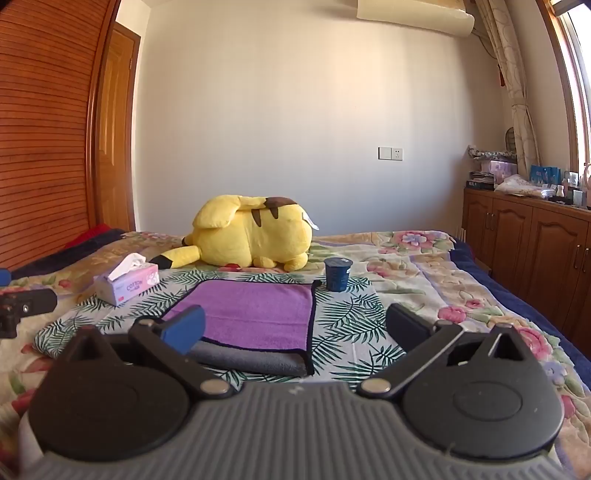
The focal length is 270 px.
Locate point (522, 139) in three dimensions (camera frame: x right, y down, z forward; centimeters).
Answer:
(140.8, -64.6, 118.2)

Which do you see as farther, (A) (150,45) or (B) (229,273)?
(A) (150,45)

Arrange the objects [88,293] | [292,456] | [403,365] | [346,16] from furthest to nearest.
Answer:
[346,16], [88,293], [403,365], [292,456]

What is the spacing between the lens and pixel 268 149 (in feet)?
5.737

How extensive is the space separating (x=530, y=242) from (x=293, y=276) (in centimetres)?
118.4

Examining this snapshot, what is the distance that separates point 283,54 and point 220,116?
2.056 feet

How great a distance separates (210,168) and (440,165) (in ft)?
5.282

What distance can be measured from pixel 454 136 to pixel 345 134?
2.650ft

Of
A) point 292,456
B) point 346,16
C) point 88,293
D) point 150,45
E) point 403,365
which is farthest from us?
point 150,45

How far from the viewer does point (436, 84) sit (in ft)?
4.993

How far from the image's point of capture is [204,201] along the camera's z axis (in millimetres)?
1872

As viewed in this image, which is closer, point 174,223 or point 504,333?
point 504,333

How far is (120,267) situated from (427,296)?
73.0cm

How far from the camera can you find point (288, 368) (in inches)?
13.39

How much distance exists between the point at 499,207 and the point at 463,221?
481 millimetres

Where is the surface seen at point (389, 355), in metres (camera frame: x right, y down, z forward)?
(0.144, 0.175, 0.383)

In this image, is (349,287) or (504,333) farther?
(349,287)

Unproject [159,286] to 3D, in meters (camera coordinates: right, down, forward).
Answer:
(-0.345, 0.110, 0.618)

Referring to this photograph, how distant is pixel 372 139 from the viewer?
1678 mm

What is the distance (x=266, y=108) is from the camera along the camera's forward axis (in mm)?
1677

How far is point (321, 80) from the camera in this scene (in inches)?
63.11

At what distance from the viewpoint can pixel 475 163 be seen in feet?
5.209

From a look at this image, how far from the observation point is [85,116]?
78.4 centimetres
